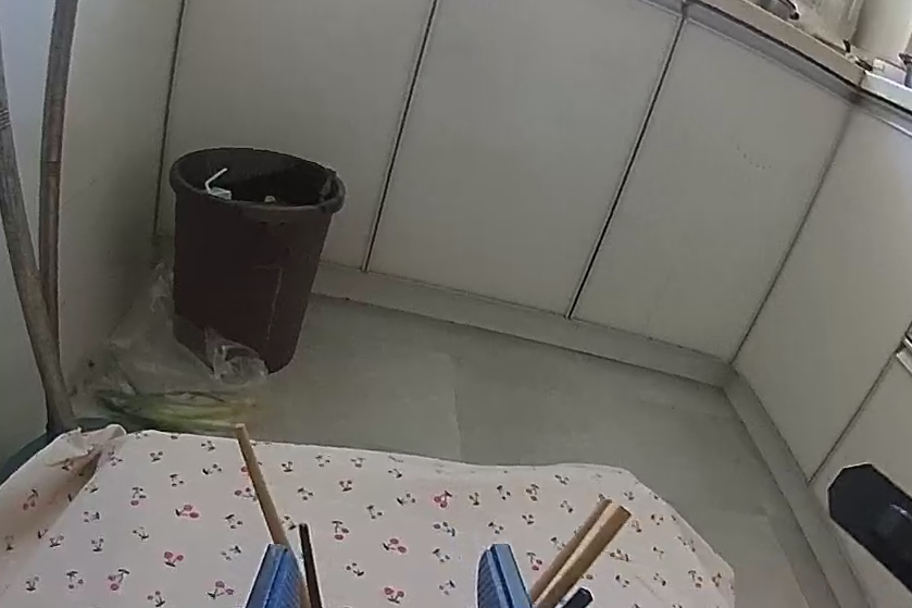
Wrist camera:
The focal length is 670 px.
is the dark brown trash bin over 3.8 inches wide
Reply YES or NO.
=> YES
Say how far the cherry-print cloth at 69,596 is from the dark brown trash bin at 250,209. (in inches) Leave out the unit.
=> 23.2
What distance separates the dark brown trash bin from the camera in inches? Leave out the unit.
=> 33.0
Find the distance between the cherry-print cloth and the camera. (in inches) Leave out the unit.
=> 15.2
